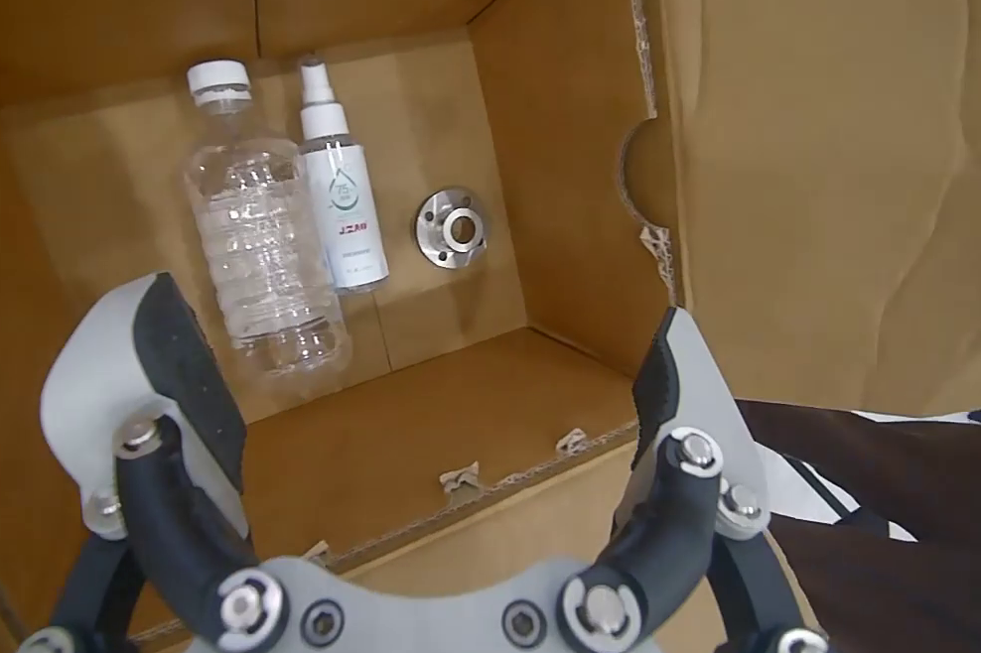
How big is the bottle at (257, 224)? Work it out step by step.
Physical size ≈ 18.3 cm
Edges: (215, 61), (296, 375)
Size in pixels = √((296 − 215)² + (375 − 61)²) = 324 px
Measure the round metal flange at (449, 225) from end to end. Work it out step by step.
Physical size ≈ 5.2 cm
Edges: (436, 193), (465, 265)
Size in pixels = √((465 − 436)² + (265 − 193)²) = 78 px
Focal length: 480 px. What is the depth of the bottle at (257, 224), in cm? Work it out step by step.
Depth = focal length × physical size ÷ size in pixels = 480 × 18.3 ÷ 324 = 27.1 cm
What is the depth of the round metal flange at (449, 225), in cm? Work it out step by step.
Depth = focal length × physical size ÷ size in pixels = 480 × 5.2 ÷ 78 = 32.0 cm
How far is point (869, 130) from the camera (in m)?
0.16
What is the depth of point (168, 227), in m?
0.28
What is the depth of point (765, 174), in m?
0.19
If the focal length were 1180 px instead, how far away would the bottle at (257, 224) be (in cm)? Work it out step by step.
Depth = focal length × physical size ÷ size in pixels = 1180 × 18.3 ÷ 324 = 66.6 cm
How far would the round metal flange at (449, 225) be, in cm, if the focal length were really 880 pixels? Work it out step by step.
Depth = focal length × physical size ÷ size in pixels = 880 × 5.2 ÷ 78 = 58.7 cm
